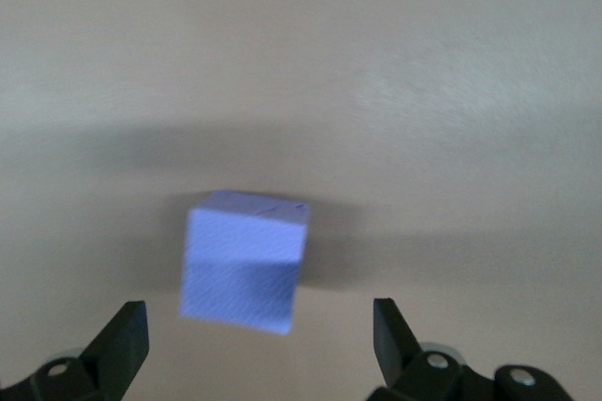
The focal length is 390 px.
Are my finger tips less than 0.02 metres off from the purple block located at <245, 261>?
Nope
